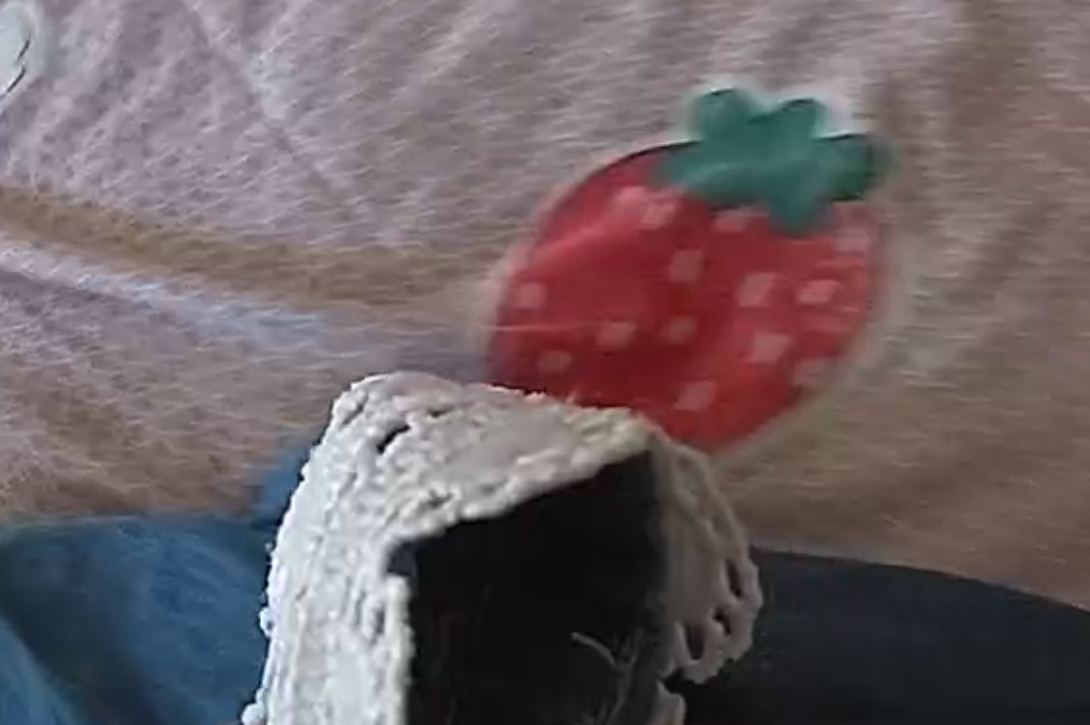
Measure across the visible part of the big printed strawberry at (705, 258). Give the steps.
Physical span: about 5.2 cm
Edge pixels: (549, 208), (871, 311)
Span in pixels = sqrt((871 - 549)^2 + (311 - 208)^2) = 338 px
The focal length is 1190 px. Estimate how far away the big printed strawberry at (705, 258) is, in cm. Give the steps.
Distance = focal length * physical span / span in pixels = 1190 * 5.2 / 338 = 18.3 cm
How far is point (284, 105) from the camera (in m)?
0.203
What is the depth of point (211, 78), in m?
0.208
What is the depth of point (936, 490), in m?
0.159
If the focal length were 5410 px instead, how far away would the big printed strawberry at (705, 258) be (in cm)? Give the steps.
Distance = focal length * physical span / span in pixels = 5410 * 5.2 / 338 = 83.2 cm
